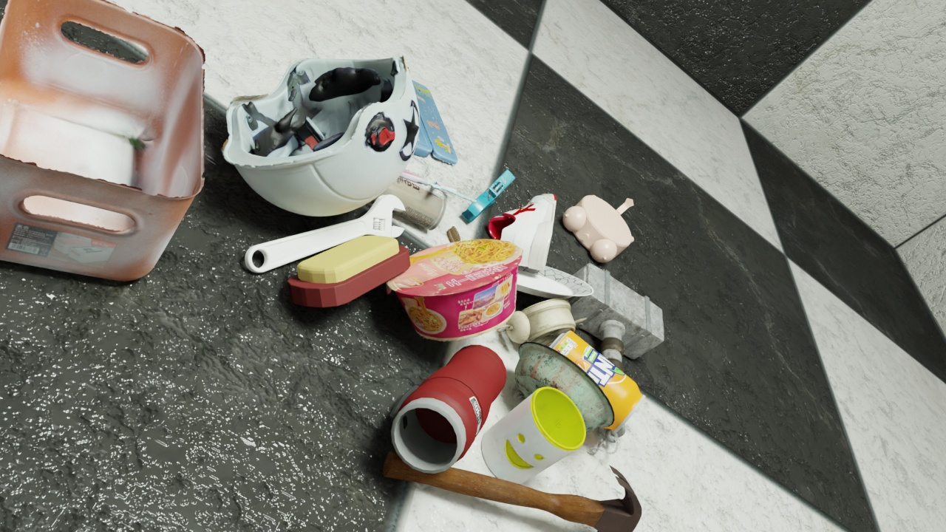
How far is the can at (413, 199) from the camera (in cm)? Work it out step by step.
Edges: (384, 192), (442, 217)
Actual size parallel to the image plane ≈ 9.5 cm
Size in the image = √((442 - 384)² + (217 - 192)²) = 63 px
Focal length ≈ 680 px
Depth = focal length × actual size / size in the image = 680 × 9.5 / 63 = 102.5 cm
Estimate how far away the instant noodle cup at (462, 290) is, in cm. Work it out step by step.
Edges: (387, 286), (516, 286)
Actual size parallel to the image plane ≈ 16.8 cm
Size in the image = 516 - 387 = 129 px
Depth = focal length × actual size / size in the image = 680 × 16.8 / 129 = 88.6 cm
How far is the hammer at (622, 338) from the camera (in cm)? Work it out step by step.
Edges: (587, 263), (612, 452)
Actual size parallel to the image plane ≈ 30.1 cm
Size in the image = √((612 - 587)² + (452 - 263)²) = 191 px
Depth = focal length × actual size / size in the image = 680 × 30.1 / 191 = 107.2 cm
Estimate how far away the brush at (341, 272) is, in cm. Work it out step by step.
Edges: (290, 297), (406, 248)
Actual size parallel to the image plane ≈ 15.6 cm
Size in the image = √((406 - 290)² + (297 - 248)²) = 126 px
Depth = focal length × actual size / size in the image = 680 × 15.6 / 126 = 84.2 cm
